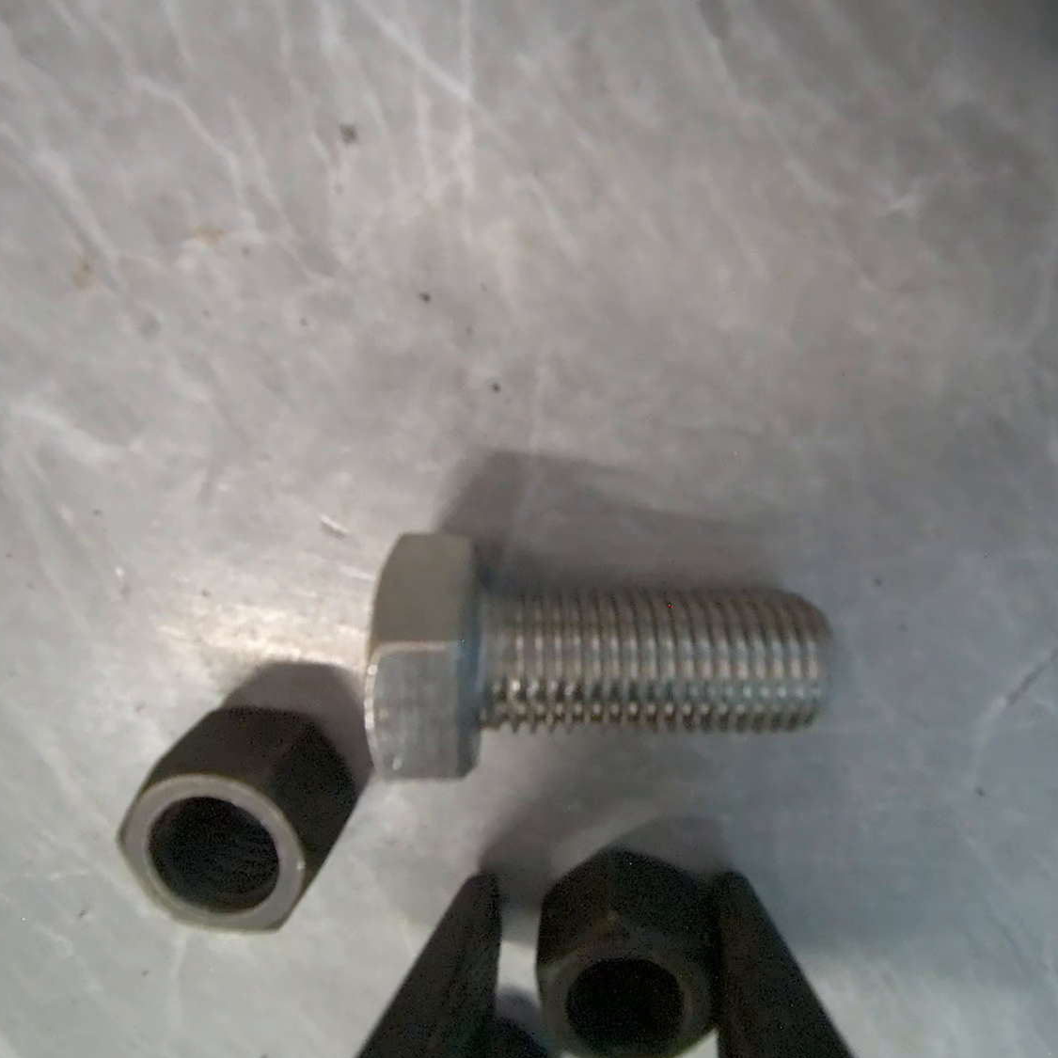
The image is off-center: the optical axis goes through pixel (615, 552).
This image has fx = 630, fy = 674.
Give the 3D coordinates of the silver bolt relative to the camera origin, in centimeters, with the axis convention x right, y down, z forward. [-1.3, 1.0, 6.2]
